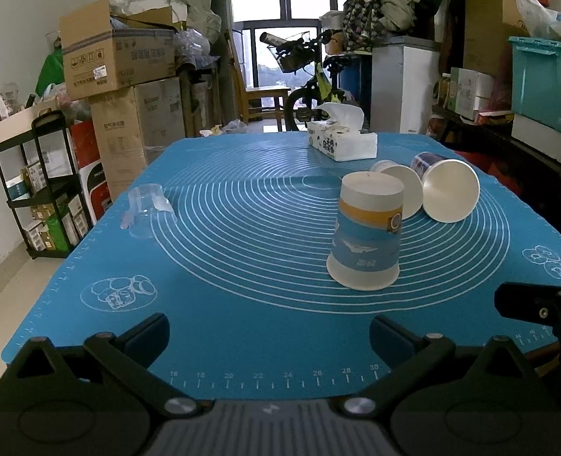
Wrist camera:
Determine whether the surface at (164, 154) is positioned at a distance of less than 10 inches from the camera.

no

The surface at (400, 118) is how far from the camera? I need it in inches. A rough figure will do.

62 inches

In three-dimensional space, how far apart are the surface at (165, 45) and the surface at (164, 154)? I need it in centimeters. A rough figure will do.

84 centimeters

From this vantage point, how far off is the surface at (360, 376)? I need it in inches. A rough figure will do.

7 inches

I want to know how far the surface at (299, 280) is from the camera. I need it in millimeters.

267 millimeters

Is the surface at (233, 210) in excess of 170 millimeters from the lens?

yes

